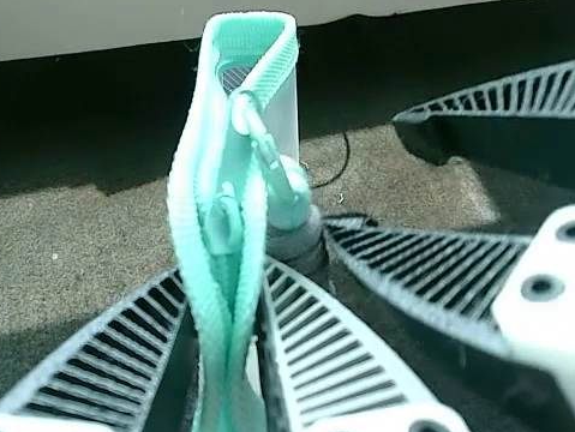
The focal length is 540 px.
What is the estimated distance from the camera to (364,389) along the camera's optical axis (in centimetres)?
9.1

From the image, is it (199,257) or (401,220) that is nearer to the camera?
(199,257)

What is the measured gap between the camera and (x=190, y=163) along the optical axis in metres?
0.116

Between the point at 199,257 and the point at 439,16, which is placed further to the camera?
the point at 439,16

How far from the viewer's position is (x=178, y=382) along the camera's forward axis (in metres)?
0.106

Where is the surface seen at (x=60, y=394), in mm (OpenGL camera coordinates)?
(-37, -29, -90)

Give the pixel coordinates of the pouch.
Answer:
[234,199]

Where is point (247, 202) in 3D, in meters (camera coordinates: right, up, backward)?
(-0.009, 0.003, -0.121)

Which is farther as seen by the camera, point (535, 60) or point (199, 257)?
point (535, 60)

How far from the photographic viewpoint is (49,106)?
337 mm

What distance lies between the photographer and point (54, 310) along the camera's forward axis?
28.0 cm

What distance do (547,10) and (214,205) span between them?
0.460 m

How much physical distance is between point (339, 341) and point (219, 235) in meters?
0.033

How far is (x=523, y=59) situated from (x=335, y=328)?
15.78 inches

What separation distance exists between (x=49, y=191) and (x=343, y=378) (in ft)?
0.869

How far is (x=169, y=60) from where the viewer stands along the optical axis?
1.207ft

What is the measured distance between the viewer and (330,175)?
0.347 metres

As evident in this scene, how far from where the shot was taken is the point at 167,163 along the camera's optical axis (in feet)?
1.089
